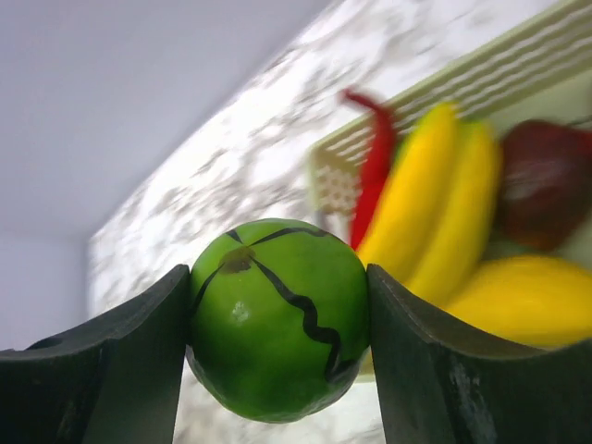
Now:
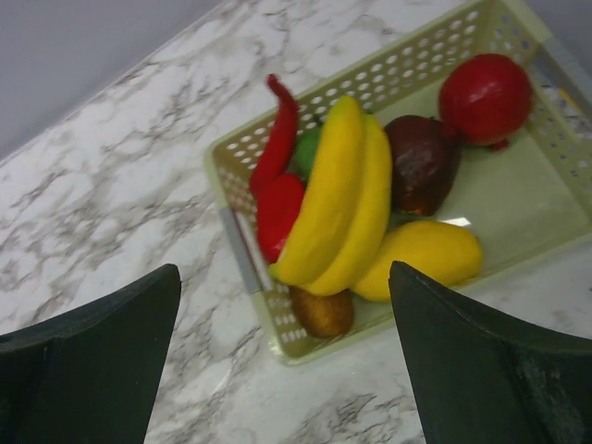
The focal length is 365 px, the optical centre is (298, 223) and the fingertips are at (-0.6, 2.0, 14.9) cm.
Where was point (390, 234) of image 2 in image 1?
[485, 268]
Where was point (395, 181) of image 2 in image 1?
[502, 206]
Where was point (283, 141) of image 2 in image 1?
[379, 147]
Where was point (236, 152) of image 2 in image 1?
[338, 152]
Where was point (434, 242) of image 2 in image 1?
[538, 288]
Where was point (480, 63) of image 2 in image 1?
out of view
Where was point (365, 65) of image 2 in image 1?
[484, 54]
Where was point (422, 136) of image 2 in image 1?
[546, 152]
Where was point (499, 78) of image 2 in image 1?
out of view
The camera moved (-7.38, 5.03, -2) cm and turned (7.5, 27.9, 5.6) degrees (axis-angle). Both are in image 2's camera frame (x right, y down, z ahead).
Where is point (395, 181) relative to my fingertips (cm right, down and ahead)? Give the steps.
Match in image 1: (502, 206)
Lens distortion: small
Without the rotation = (502, 206) rotated by (-7.5, -27.9, -5.6) degrees = (306, 245)
Shift in x = 306 − 395 = -89 px
Pixels from centre = 306 − 298 = 8 px
Depth = (focal length × move right − pixels from centre × move ahead) / shift = (365 × (-7.38) − 8 × (-2)) / (-89) = (-2693.7 − (-16)) / (-89) = -2677.7 / (-89) = 30.1 cm
Right of the camera = (x − centre x) × depth / focal length = (395 − 298) × 30.1 / 365 = 8.0 cm
Down from the camera = (y − centre y) × depth / focal length = (181 − 223) × 30.1 / 365 = -3.5 cm
From the fingertips = (right, down, depth) − fingertips = (8.0, -3.5, 30.1) − (-0.6, 2.0, 14.9) = (8.6, -5.5, 15.2) cm
Would closing now pinch that exact spot? no
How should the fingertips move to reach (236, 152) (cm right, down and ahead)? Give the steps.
Match in image 1: (338, 152)
Lens distortion: small
Without the rotation = (338, 152) rotated by (-7.5, -27.9, -5.6) degrees = (149, 204)
Shift in x = 149 − 236 = -87 px
Pixels from centre = 149 − 298 = -149 px
Depth = (focal length × move right − pixels from centre × move ahead) / shift = (365 × (-7.38) − (-149) × (-2)) / (-87) = (-2693.7 − 298) / (-87) = -2991.7 / (-87) = 34.4 cm
Right of the camera = (x − centre x) × depth / focal length = (236 − 298) × 34.4 / 365 = -5.8 cm
Down from the camera = (y − centre y) × depth / focal length = (152 − 223) × 34.4 / 365 = -6.7 cm
From the fingertips = (right, down, depth) − fingertips = (-5.8, -6.7, 34.4) − (-0.6, 2.0, 14.9) = (-5.2, -8.7, 19.5) cm
Would closing now pinch that exact spot? no
